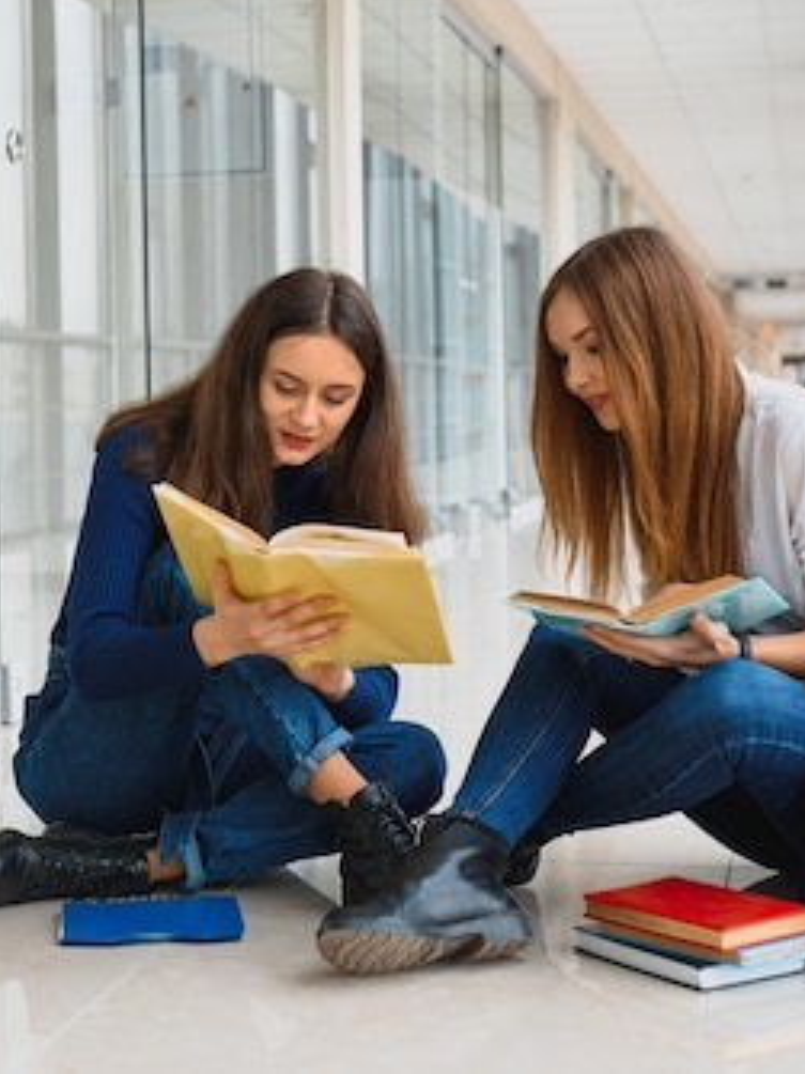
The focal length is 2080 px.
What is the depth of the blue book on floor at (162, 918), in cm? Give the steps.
Edge pixels: (57, 922), (243, 916)
Real size ≈ 22.7 cm
Size in the image = √((243 - 57)² + (922 - 916)²) = 186 px
Distance from the camera = focal length · real size / size in the image = 2080 · 22.7 / 186 = 253.8 cm
